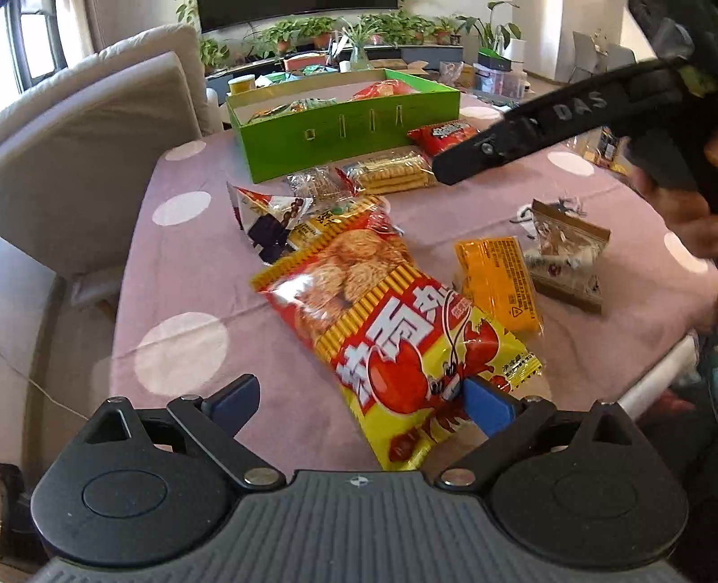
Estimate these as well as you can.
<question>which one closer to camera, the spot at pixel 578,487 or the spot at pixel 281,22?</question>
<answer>spot at pixel 578,487</answer>
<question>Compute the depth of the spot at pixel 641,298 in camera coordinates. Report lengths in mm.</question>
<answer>208</answer>
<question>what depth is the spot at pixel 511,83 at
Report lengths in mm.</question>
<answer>2256</answer>
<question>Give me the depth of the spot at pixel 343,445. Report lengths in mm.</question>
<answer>158</answer>
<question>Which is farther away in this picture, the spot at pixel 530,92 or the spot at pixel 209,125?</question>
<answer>spot at pixel 530,92</answer>
